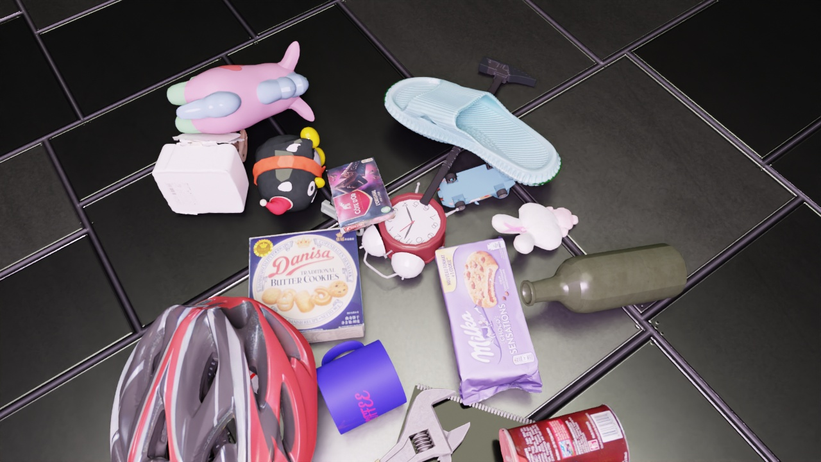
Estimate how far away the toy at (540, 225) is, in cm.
80.3
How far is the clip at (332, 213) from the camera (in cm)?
82.5
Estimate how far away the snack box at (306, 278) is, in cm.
76.6
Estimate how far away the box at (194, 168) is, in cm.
83.5
